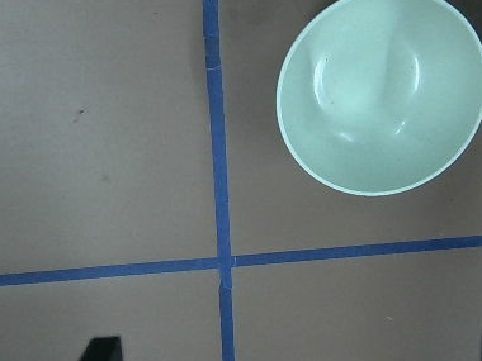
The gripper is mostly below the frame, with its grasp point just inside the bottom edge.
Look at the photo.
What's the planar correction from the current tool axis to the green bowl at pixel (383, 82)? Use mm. Right 77 millimeters, up 65 millimeters.
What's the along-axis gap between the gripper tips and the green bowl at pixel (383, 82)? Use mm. 262 millimeters.
